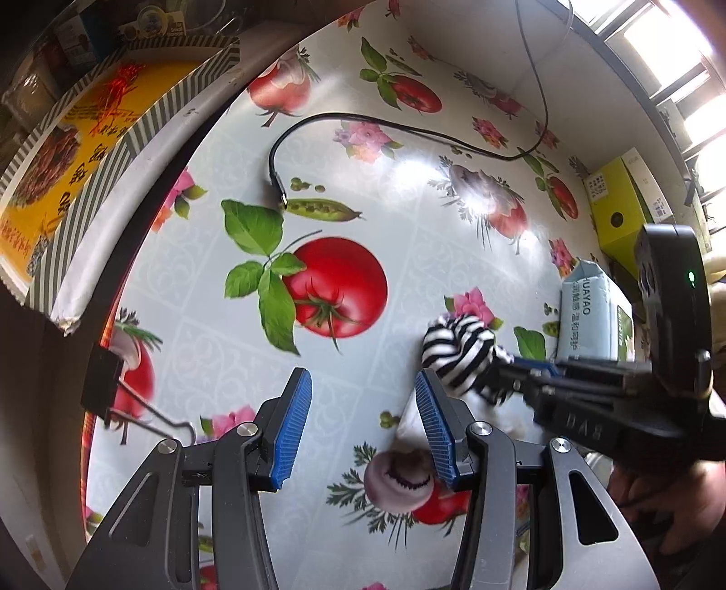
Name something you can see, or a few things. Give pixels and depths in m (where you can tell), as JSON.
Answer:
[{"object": "glossy tablecloth", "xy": [408, 282], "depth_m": 0.192}, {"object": "counter", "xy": [363, 182], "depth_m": 0.199}, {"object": "black cable", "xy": [354, 116]}, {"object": "barred window", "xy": [671, 59]}]

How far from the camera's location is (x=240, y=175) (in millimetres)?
170

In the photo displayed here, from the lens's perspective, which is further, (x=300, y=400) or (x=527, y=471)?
(x=300, y=400)

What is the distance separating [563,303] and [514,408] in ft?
0.395

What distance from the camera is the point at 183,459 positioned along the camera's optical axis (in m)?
0.061

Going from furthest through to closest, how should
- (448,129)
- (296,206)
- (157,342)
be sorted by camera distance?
(448,129)
(296,206)
(157,342)

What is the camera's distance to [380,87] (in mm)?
231

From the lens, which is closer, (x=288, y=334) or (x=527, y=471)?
(x=527, y=471)

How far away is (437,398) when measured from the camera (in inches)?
3.72

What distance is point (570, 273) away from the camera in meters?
0.230

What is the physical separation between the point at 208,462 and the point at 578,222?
45.0 cm

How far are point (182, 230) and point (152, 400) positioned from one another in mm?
112

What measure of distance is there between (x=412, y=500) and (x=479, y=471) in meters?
0.136

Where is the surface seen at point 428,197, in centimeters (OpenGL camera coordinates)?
(5.5, 8.8, -21.4)

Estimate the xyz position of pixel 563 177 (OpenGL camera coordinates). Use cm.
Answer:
(31.0, 19.4, -31.1)

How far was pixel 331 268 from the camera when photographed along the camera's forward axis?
17.9 cm

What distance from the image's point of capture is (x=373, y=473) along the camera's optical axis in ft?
0.518

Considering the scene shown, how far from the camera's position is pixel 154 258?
0.143 metres
